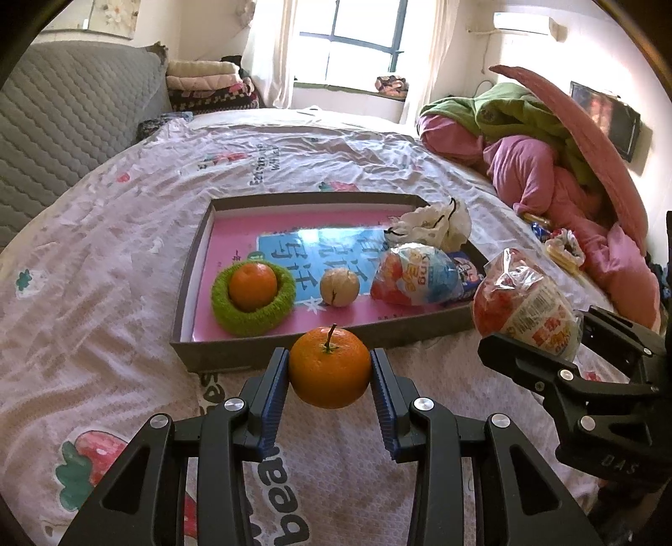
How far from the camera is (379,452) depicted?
13.8cm

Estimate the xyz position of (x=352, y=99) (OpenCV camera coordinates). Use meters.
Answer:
(0.226, -2.066, 2.290)

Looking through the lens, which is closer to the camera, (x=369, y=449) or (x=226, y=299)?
(x=369, y=449)

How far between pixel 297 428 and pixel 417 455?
104 millimetres

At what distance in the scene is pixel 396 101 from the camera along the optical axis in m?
2.374

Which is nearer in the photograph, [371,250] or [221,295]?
[221,295]

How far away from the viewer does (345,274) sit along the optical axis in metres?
0.211

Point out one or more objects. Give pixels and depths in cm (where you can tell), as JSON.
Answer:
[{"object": "tray", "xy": [269, 351]}, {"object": "bed", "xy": [105, 252]}, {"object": "green ring", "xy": [252, 317]}, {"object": "pale fruit", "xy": [339, 286], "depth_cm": 20.6}]

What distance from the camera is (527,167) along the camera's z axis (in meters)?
0.491

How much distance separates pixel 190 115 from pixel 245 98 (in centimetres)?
52.4

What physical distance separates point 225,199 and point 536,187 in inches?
27.67

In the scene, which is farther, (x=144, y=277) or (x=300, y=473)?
(x=144, y=277)

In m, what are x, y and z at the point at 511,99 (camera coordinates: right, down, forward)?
(0.591, -0.620, 0.521)

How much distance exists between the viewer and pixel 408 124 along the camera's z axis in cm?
244.7

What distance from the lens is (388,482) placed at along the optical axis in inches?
4.85

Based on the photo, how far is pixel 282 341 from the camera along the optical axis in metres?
0.162

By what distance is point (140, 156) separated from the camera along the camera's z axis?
47.2 centimetres

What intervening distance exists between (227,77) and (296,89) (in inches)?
45.74
